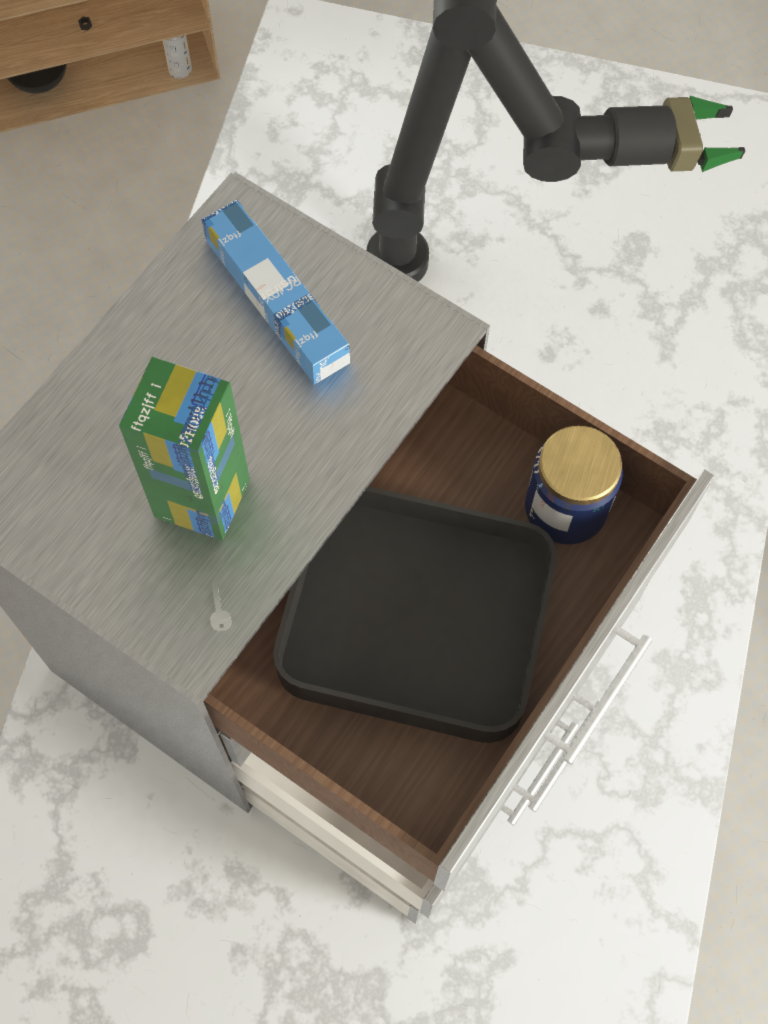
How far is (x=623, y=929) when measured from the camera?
1.694 metres

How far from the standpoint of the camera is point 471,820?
1220mm

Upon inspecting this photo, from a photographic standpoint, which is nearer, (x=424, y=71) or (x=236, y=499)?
(x=236, y=499)

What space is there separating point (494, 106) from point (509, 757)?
4.045 feet

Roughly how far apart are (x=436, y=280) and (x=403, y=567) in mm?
724

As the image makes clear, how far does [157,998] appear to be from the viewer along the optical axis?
65.35 inches

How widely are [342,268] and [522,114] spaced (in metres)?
0.369

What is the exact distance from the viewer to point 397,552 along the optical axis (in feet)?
4.725

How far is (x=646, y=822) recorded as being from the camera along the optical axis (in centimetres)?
174.3

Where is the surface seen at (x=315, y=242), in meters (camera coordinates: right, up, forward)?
(-0.070, 0.277, 1.434)

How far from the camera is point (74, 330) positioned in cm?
295.5

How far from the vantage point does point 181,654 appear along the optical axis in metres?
1.267

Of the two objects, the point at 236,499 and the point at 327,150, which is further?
the point at 327,150

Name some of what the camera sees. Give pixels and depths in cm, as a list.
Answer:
- key (219, 614): 127.8 cm
- tray (420, 616): 141.4 cm

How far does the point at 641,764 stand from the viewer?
1770mm

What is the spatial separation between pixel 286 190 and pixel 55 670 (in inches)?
31.63

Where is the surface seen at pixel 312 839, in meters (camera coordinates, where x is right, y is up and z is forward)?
(-0.084, -0.386, 1.647)

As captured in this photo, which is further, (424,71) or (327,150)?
(327,150)
